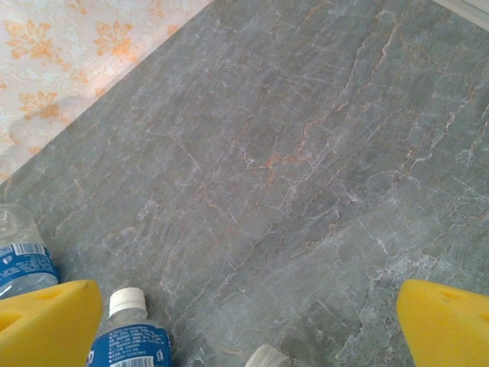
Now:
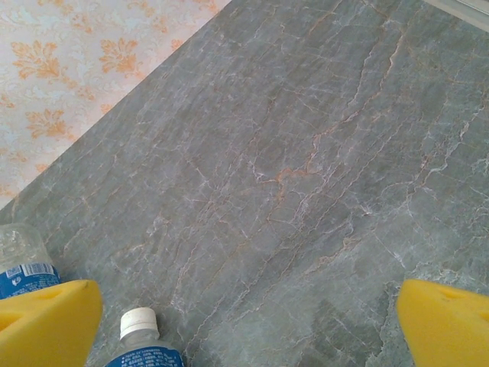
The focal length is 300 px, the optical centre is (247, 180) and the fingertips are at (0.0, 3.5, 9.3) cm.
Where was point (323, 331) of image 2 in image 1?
[305, 312]
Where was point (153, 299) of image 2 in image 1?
[142, 280]
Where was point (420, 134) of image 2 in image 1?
[408, 125]
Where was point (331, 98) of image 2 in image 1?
[323, 87]
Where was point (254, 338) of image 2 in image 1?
[240, 318]
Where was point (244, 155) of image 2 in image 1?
[235, 141]
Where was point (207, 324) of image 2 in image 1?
[194, 305]
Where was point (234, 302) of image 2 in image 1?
[221, 284]
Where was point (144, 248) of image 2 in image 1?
[134, 230]
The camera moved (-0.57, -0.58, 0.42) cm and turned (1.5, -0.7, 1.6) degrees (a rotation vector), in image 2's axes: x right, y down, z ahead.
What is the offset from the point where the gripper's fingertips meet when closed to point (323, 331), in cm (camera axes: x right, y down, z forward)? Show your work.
Match in image 1: (305, 312)
Lens distortion: small, but there's too little parallax to triangulate reliably
Depth by eye ≈ 21.7 cm
Right of the camera = (x - centre x) * depth / focal length = (323 - 247) * 21.7 / 300 = 5.5 cm
Down from the camera = (y - centre y) * depth / focal length = (331 - 180) * 21.7 / 300 = 10.9 cm
Offset = (right, down, depth) - fingertips = (5.5, 10.9, 21.7) - (0.0, 3.5, 9.3) = (5.5, 7.4, 12.4) cm
Between the fingers? no
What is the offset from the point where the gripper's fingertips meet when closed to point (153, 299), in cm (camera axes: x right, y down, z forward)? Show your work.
Match in image 1: (142, 280)
Lens distortion: small
Without the rotation = (142, 280) rotated by (-1.5, 0.7, -1.6) degrees = (148, 291)
Parallax in y = 291 - 299 = -8 px, too small to triangulate
Depth by eye ≈ 28.8 cm
Right of the camera = (x - centre x) * depth / focal length = (153 - 247) * 28.8 / 300 = -9.0 cm
Down from the camera = (y - centre y) * depth / focal length = (299 - 180) * 28.8 / 300 = 11.4 cm
Offset = (right, down, depth) - fingertips = (-9.0, 11.4, 28.8) - (0.0, 3.5, 9.3) = (-9.0, 7.9, 19.5) cm
Between the fingers? no
